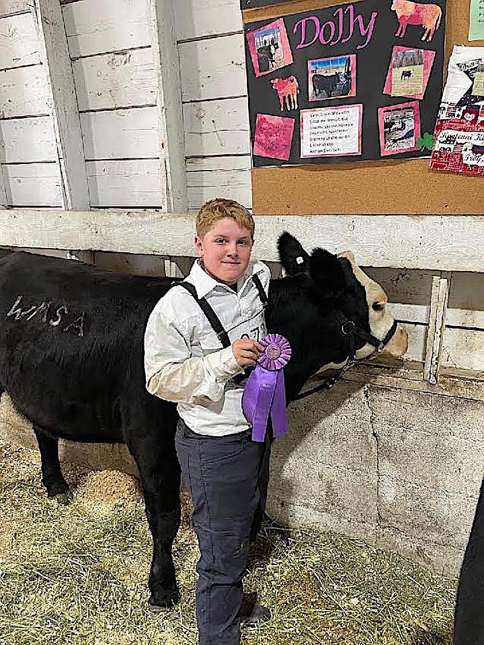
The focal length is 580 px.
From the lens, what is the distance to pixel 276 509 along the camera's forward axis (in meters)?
3.14

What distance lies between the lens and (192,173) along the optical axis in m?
3.24

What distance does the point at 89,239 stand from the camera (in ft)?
11.0

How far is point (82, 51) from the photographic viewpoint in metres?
3.39

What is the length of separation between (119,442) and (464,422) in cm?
152

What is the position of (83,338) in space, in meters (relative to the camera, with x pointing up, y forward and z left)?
(-0.07, 2.46, 0.67)

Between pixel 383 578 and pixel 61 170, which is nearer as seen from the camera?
pixel 383 578

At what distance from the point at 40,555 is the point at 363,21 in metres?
2.93

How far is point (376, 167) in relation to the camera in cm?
248

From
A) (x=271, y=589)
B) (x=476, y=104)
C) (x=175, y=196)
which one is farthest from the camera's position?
(x=175, y=196)

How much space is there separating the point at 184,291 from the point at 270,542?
5.62ft

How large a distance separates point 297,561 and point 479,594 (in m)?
1.82

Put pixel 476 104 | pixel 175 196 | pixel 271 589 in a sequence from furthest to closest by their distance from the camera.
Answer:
1. pixel 175 196
2. pixel 271 589
3. pixel 476 104

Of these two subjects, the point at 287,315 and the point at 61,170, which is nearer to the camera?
the point at 287,315

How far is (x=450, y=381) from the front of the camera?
2.53 m

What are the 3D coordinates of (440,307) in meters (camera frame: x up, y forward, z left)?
(0.06, 2.45, -0.84)

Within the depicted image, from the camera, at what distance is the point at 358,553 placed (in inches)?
113

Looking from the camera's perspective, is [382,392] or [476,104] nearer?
[476,104]

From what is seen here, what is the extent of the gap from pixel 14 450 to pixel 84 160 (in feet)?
6.86

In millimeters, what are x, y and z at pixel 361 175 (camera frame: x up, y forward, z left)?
(640, 2523, -519)

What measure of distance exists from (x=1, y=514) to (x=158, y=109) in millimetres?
2437

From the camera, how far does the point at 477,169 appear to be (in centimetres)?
225

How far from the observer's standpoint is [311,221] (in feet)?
8.62
